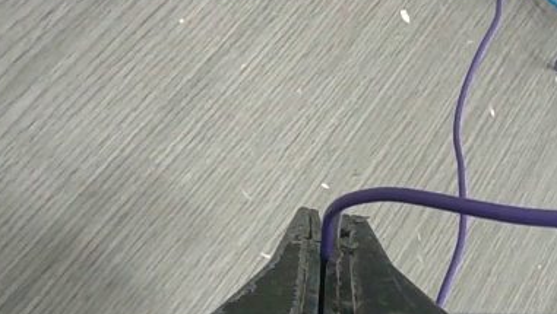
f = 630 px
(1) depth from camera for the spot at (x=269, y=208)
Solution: 22.8cm.
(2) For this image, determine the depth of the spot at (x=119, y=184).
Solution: 20.5cm.
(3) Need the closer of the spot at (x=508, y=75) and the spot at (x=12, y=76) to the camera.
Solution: The spot at (x=12, y=76).
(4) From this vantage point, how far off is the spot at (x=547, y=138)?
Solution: 29.6cm.
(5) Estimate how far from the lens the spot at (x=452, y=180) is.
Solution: 26.7cm.
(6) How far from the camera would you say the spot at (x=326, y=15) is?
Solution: 24.2cm.
